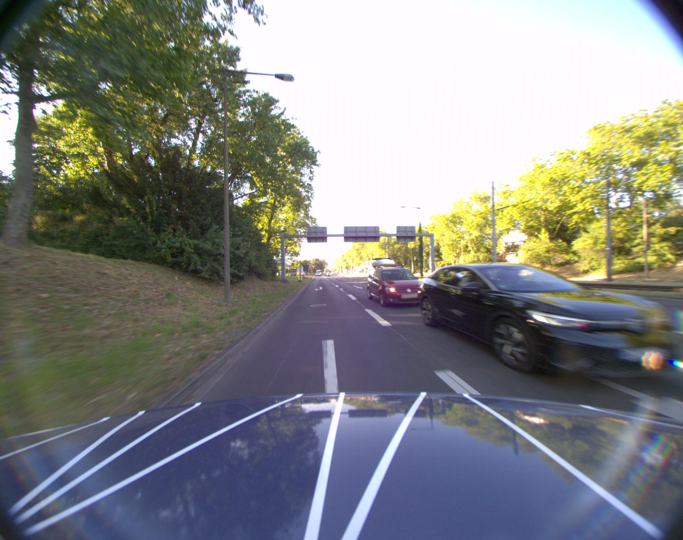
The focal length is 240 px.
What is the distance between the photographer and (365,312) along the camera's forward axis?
10.1 meters

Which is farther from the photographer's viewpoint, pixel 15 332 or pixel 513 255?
pixel 513 255

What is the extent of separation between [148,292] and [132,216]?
18.3ft

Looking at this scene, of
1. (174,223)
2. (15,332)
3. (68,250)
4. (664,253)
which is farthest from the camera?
(664,253)

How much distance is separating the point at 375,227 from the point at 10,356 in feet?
93.5

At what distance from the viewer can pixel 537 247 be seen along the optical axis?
138 feet

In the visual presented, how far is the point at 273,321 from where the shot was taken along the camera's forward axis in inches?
325

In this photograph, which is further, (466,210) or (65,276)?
(466,210)

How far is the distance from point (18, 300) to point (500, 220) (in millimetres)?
51467

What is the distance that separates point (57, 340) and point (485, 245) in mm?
79256

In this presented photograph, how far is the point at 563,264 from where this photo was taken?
1601 inches

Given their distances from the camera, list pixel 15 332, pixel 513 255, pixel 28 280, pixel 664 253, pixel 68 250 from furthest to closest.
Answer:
pixel 513 255, pixel 664 253, pixel 68 250, pixel 28 280, pixel 15 332

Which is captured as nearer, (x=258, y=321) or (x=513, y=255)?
(x=258, y=321)

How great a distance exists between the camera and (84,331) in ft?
16.2

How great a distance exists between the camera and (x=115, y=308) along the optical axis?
20.7 ft

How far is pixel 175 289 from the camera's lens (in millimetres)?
9540

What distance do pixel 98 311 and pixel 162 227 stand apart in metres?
7.39

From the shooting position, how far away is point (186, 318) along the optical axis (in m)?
7.39

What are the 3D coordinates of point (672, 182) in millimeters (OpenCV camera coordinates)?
(37311, -10122, 27116)

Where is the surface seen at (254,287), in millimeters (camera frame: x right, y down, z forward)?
(-6550, 1050, 17757)

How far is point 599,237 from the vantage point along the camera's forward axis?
3122 centimetres

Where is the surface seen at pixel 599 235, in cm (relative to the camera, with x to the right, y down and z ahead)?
(3371, -489, 3150)

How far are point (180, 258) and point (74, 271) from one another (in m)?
4.93
